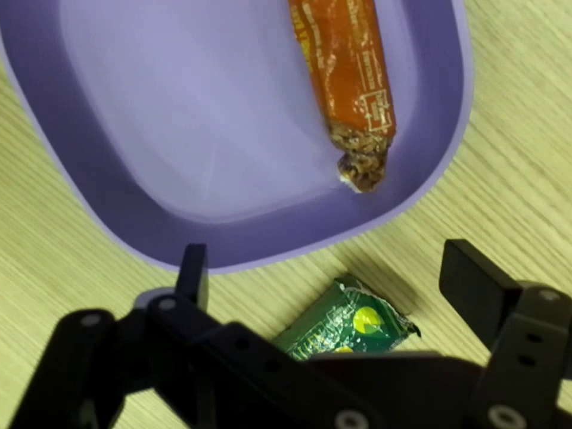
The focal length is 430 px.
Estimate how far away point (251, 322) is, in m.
0.259
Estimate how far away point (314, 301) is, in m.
0.244
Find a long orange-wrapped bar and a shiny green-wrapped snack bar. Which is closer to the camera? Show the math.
Long orange-wrapped bar: at (349, 71), depth ≈ 17.6 cm
Shiny green-wrapped snack bar: at (342, 322), depth ≈ 21.8 cm
Comparison: 17.6 < 21.8
Answer: long orange-wrapped bar
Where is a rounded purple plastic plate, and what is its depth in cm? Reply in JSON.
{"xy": [190, 112], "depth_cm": 21.7}
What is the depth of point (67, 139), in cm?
21.4
